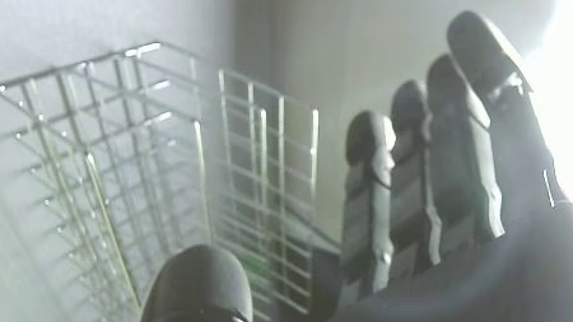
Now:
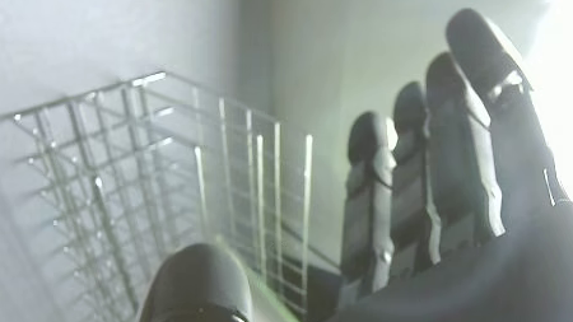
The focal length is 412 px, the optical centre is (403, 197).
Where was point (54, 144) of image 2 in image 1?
[42, 118]
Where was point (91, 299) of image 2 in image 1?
[87, 282]
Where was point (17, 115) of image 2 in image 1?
[1, 86]
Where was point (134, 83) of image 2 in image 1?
[127, 53]
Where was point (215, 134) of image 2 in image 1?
[215, 108]
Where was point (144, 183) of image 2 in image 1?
[140, 161]
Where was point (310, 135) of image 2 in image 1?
[316, 110]
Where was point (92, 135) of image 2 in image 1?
[83, 109]
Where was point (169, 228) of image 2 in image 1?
[168, 208]
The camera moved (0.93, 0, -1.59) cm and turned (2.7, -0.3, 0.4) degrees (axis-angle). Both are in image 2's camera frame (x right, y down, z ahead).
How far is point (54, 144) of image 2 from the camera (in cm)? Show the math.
Match in image 1: (42, 118)
Lens distortion: small
Corrected for the turn = (42, 118) rotated by (-2.7, 0.3, -0.4) degrees = (48, 141)
Shift in x = 48 - 54 = -6 px, too small to triangulate
Estimated depth ≈ 28.6 cm
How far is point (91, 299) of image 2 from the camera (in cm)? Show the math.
Match in image 1: (87, 282)
Lens distortion: small
Corrected for the turn = (87, 282) rotated by (-2.7, 0.3, -0.4) degrees = (88, 304)
Shift in y = 304 - 299 = 5 px, too small to triangulate
Estimated depth ≈ 37.1 cm
